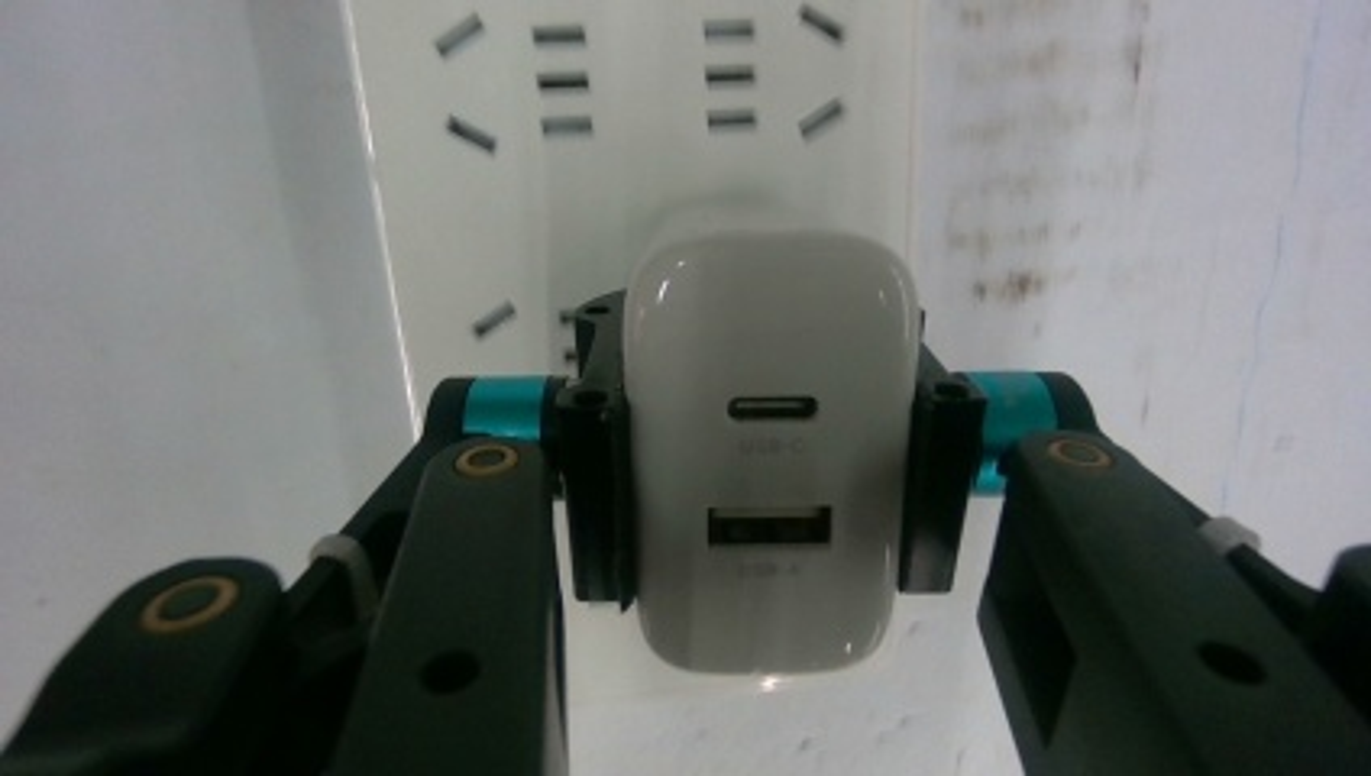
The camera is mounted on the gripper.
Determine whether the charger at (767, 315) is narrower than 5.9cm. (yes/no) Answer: Yes
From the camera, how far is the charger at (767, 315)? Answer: Approx. 3.0in
